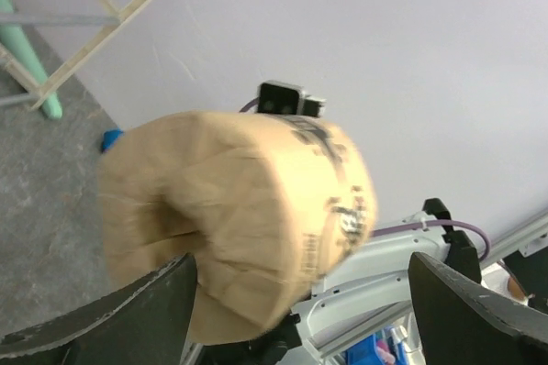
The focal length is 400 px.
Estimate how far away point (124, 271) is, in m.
0.167
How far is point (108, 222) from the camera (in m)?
0.164
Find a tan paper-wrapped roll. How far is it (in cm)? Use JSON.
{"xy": [240, 188], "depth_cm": 14.3}
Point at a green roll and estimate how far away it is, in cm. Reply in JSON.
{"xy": [13, 36], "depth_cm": 57.6}
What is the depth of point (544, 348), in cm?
6.5
